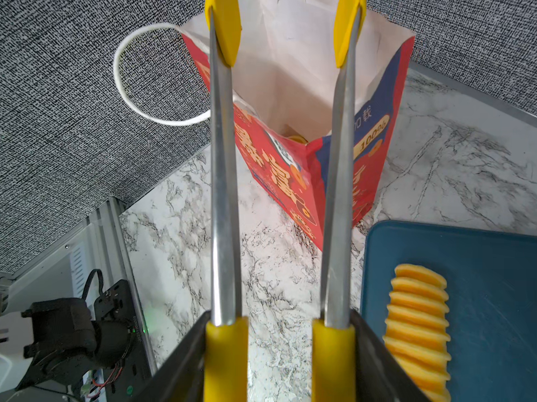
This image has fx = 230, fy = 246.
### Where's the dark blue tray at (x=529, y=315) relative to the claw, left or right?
Right

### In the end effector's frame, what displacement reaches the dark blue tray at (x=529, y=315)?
Right 11.6 inches; down 5.9 inches; forward 4.7 inches

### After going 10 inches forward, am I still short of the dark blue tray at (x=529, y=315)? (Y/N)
N

